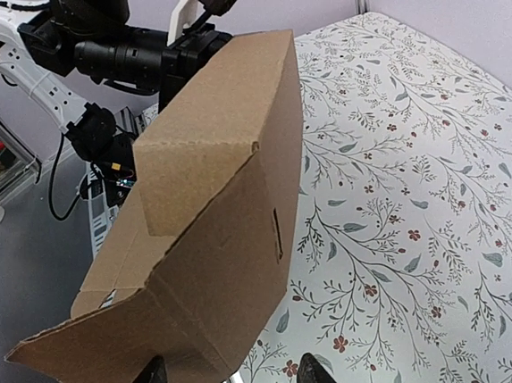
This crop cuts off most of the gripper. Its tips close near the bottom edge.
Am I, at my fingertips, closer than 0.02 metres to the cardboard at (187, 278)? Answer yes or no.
No
